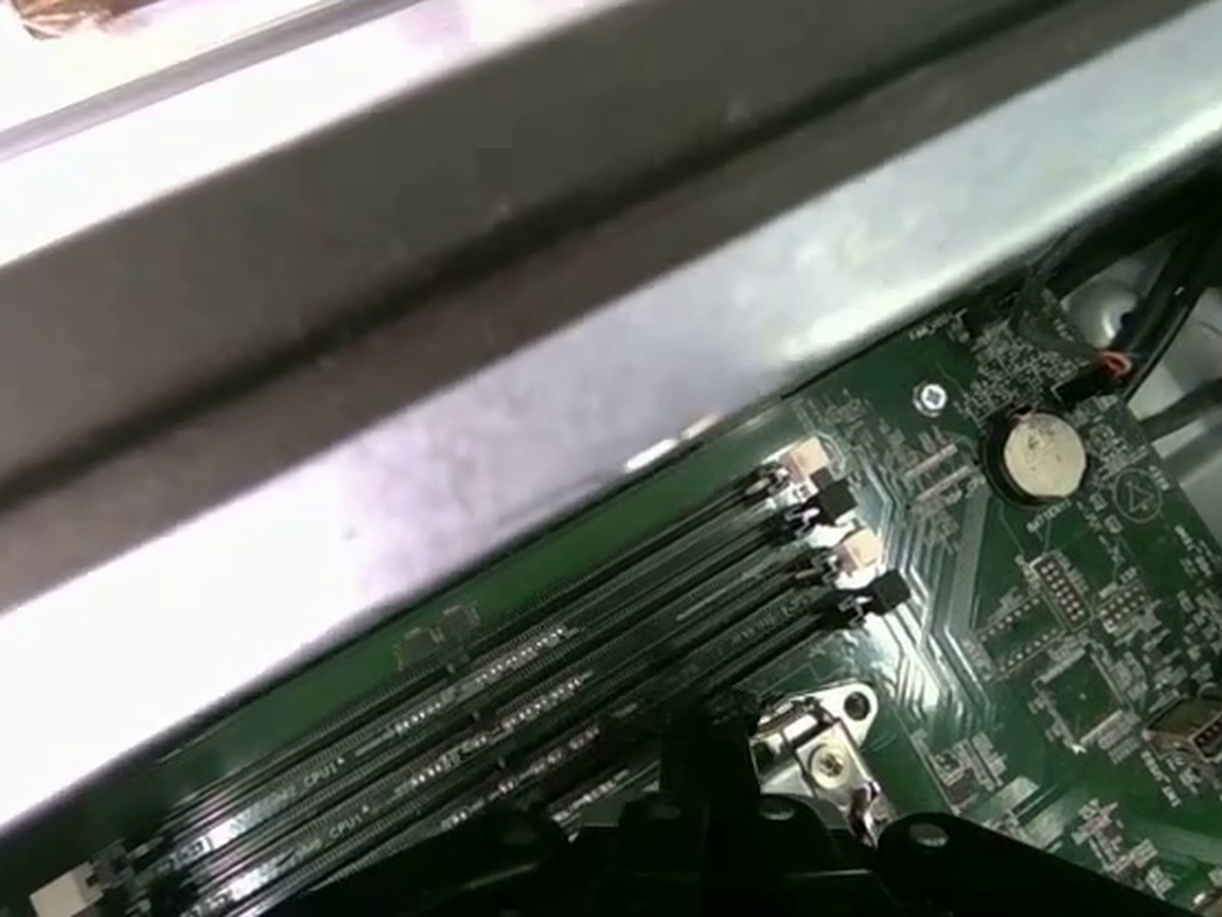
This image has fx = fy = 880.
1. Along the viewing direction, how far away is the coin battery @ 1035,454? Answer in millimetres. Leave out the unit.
197
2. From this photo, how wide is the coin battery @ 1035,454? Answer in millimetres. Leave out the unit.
23
